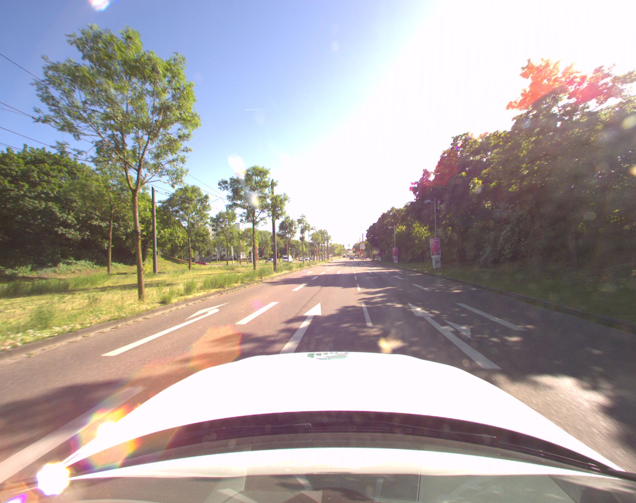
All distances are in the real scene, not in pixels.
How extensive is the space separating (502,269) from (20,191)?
37224 millimetres

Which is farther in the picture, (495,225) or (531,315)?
(495,225)

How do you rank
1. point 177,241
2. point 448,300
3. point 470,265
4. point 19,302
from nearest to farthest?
point 448,300 → point 19,302 → point 470,265 → point 177,241

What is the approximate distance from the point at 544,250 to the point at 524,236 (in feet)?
8.46

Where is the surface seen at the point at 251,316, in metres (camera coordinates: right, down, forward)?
(-1.69, 1.65, 6.59)

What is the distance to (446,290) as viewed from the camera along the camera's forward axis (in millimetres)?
10695

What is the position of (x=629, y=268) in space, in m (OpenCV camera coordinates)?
(11.40, 0.61, 9.10)

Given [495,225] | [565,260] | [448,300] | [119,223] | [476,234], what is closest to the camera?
[448,300]

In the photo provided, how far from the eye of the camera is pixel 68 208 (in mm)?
24876

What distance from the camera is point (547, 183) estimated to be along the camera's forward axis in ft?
34.0

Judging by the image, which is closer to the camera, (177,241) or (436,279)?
(436,279)

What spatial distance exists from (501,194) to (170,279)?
20832 millimetres

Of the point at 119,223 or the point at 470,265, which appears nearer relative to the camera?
the point at 470,265

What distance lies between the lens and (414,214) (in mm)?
24442

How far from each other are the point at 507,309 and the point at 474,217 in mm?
15963

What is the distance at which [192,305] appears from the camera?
27.4 ft

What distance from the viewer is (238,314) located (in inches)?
267

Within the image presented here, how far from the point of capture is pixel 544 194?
10577 millimetres

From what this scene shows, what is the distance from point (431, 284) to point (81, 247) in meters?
44.8

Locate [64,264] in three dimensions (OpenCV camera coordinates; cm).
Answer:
(-2804, 144, 2932)

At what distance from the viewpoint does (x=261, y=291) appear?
37.7 ft

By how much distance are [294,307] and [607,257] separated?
13.8 m

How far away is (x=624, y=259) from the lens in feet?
33.0
